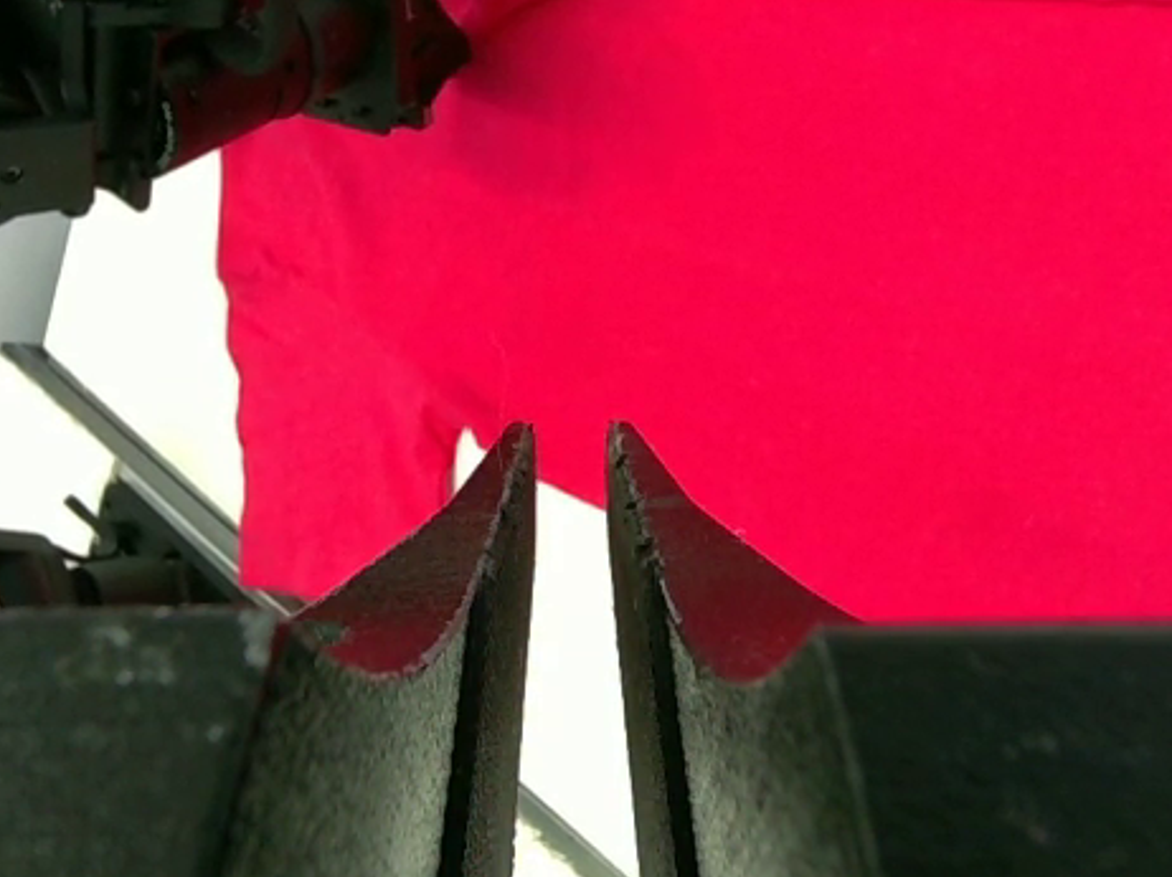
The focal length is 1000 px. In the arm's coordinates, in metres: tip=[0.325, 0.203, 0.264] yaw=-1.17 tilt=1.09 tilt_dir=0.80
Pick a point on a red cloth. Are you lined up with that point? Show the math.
Red cloth: pixel (899, 148)
Where the gripper would land if lowered vertically: (1012, 394)
Gap right in the image ≈ -0.037 m
Gap up in the image ≈ 0.093 m
Image right, in the arm's axes = (cos(yaw), sin(yaw)) = (cos(-1.17), sin(-1.17)) = (0.390, -0.921)
Image up, in the arm's axes = (-sin(yaw), cos(yaw)) = (0.921, 0.390)
Move = gap right · image right + gap up · image up = -0.037 · (0.390, -0.921) + 0.093 · (0.921, 0.390) = (0.071, 0.070) m
Goal = tip + move = (0.325, 0.203) + (0.071, 0.070) = (0.396, 0.273) m
Length of the move = √(0.071² + 0.070²) = 0.100 m
Lined up (within 0.02 m)? 0.100 ≥ 0.02, so no
